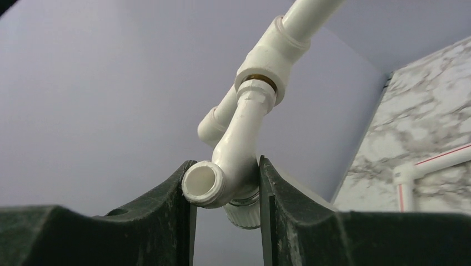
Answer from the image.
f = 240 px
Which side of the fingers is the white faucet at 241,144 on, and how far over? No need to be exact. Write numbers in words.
right: eight millimetres
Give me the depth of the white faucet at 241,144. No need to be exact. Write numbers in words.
one hundred thirty-three millimetres
